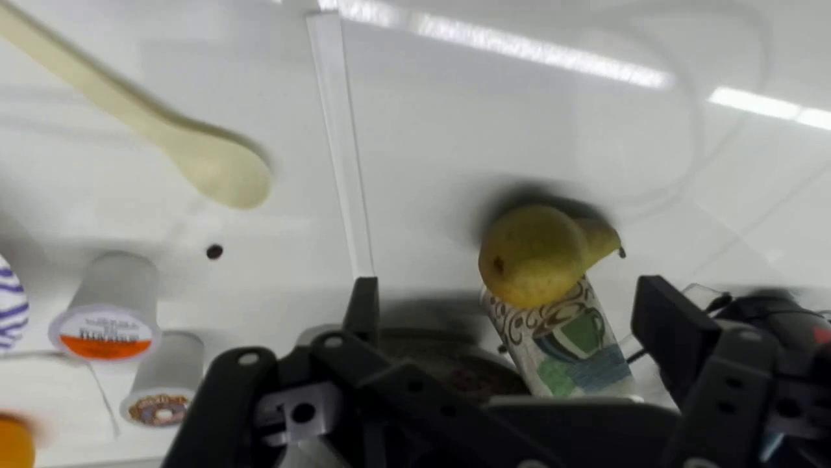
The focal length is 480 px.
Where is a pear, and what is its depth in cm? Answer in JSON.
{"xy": [543, 246], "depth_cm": 28.4}
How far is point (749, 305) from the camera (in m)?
0.461
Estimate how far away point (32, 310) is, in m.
0.284
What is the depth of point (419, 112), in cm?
25.0
